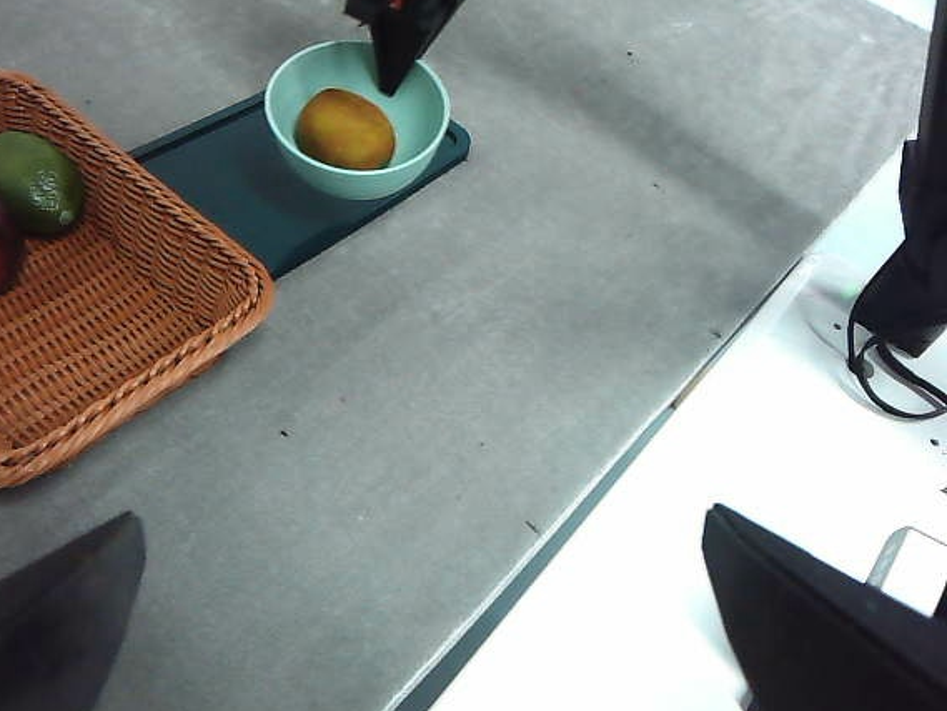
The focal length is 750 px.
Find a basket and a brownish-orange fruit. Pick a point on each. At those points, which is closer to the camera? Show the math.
Basket: pixel (32, 272), depth ≈ 49.0 cm
Brownish-orange fruit: pixel (345, 129), depth ≈ 54.8 cm
Comparison: 49.0 < 54.8
Answer: basket
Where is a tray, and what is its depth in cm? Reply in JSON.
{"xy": [240, 188], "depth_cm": 57.4}
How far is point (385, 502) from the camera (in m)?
0.438
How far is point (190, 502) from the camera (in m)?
0.422
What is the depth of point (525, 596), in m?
0.421
